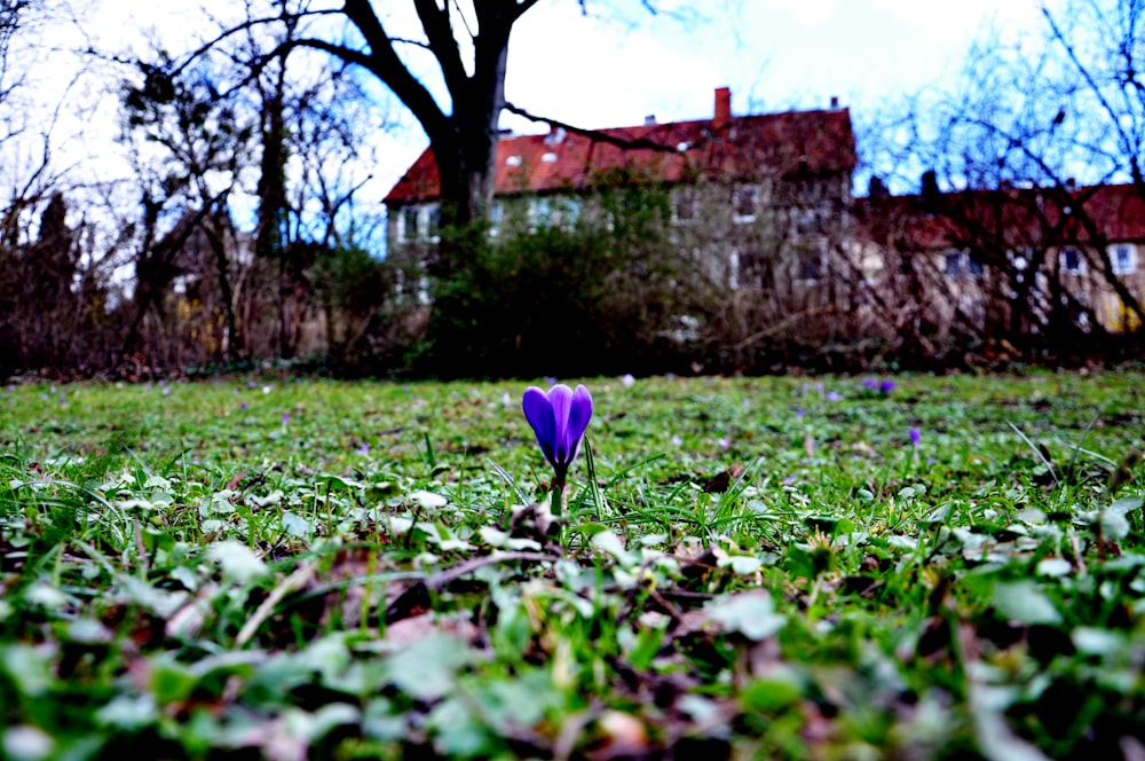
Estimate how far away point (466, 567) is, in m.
0.344
